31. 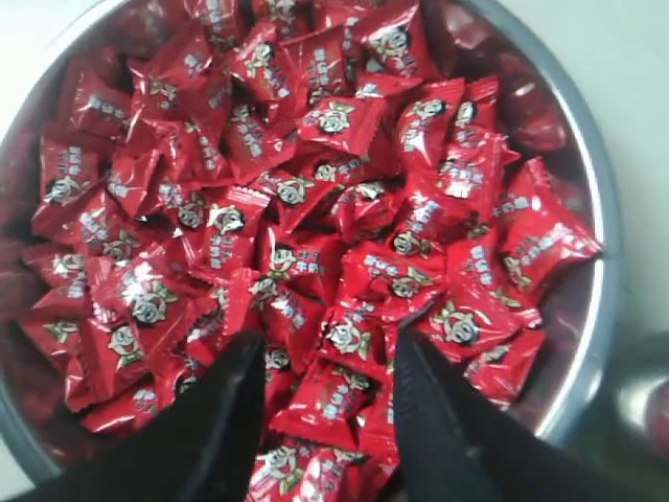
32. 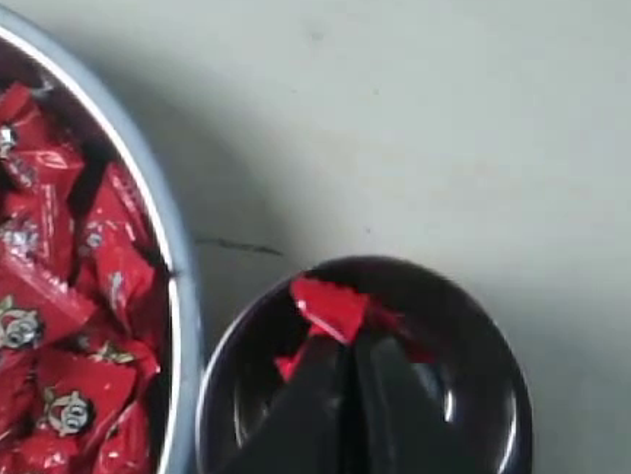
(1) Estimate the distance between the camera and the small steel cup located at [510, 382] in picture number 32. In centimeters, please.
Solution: 14.4cm from the camera.
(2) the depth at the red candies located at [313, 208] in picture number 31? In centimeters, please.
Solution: Maybe 20.6cm.
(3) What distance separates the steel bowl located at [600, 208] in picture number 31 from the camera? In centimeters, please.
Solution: About 17.3cm from the camera.
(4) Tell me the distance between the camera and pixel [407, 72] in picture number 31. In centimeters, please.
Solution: 21.7cm or so.
